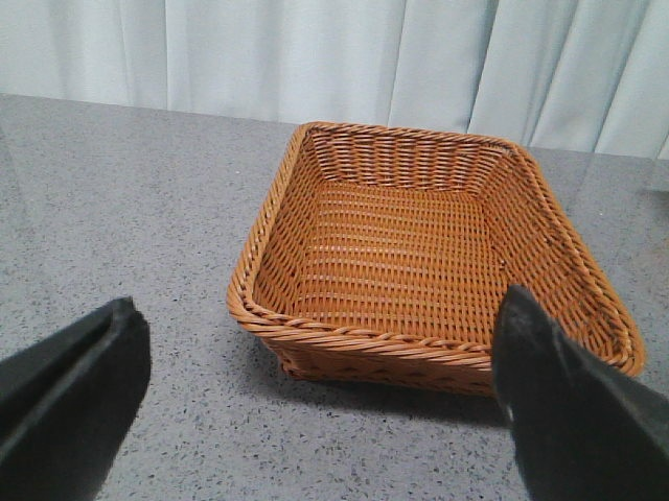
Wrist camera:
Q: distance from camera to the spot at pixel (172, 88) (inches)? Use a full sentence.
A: Along the camera's viewing axis, the spot at pixel (172, 88) is 28.4 inches out.
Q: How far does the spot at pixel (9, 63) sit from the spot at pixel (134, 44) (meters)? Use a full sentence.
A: The estimated distance from the spot at pixel (9, 63) to the spot at pixel (134, 44) is 0.183 meters.
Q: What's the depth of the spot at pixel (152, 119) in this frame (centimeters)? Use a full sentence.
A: From where the picture was taken, the spot at pixel (152, 119) is about 70.8 centimeters away.
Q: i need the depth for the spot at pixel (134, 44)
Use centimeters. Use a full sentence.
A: From the lens, the spot at pixel (134, 44) is about 68.9 centimeters away.
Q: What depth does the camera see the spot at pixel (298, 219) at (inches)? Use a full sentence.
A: The spot at pixel (298, 219) has a depth from the camera of 17.3 inches.
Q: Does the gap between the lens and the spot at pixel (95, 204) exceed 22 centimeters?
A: Yep
